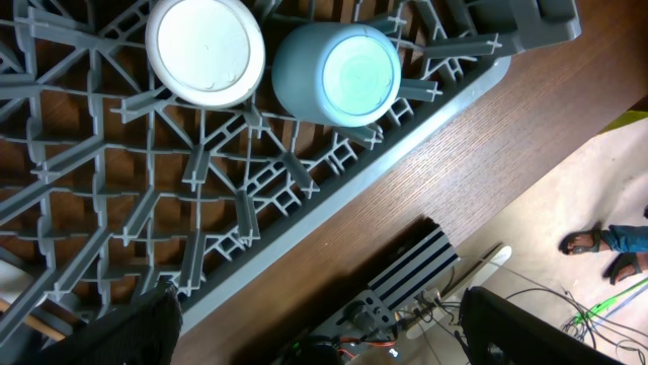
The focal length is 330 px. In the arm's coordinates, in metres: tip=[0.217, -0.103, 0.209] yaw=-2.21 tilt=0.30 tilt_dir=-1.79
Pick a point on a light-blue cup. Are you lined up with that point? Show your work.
Light-blue cup: at (336, 66)
Going straight down, the gripper lands at: (258, 153)
Offset right in the picture ≈ 0.039 m
Offset up in the picture ≈ 0.068 m
Picture right, in the arm's axes = (cos(yaw), sin(yaw)) = (cos(-2.21), sin(-2.21)) = (-0.597, -0.803)
Picture up, in the arm's axes = (-sin(yaw), cos(yaw)) = (0.803, -0.597)
Move = offset right * picture right + offset up * picture up = 0.039 * (-0.597, -0.803) + 0.068 * (0.803, -0.597) = (0.031, -0.072) m
Target = tip + move = (0.217, -0.103) + (0.031, -0.072) = (0.248, -0.175) m
Length of the move = sqrt(0.031^2 + (-0.072)^2) = 0.078 m
Lined up (within 0.02 m)? 0.078 >= 0.02, so no
